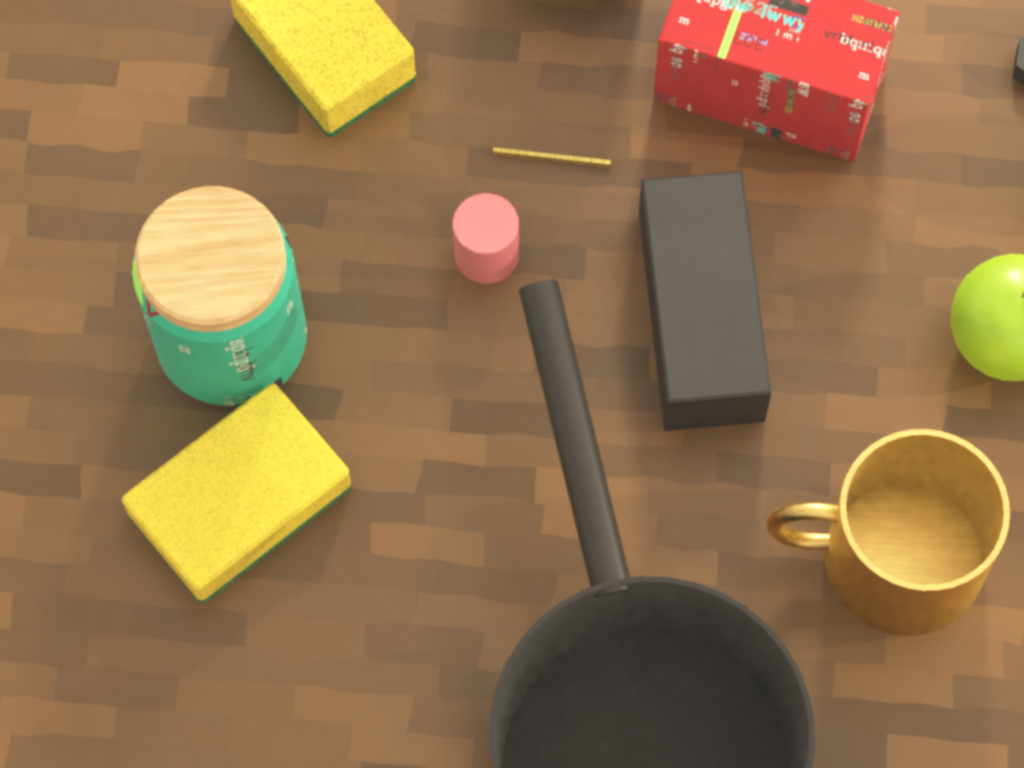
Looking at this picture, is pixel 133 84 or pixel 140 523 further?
pixel 133 84

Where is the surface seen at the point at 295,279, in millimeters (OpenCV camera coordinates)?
(-120, -58, 1637)

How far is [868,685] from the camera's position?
64.90 inches

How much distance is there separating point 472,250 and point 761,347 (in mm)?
174

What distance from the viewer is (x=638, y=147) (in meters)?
1.76

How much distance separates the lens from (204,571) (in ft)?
5.39

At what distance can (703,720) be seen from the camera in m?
1.64

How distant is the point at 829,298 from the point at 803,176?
7.9 cm

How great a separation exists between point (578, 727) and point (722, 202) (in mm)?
311

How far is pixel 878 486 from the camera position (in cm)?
167.9

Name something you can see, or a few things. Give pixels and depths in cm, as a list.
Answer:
- jar [220, 294]: 159.5 cm

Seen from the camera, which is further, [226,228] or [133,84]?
[133,84]

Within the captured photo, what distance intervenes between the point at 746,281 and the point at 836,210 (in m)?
0.10

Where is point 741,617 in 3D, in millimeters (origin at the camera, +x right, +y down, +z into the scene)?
(122, 124, 1576)

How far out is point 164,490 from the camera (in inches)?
65.30

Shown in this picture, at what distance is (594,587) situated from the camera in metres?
1.57

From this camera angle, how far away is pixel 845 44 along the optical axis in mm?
1697
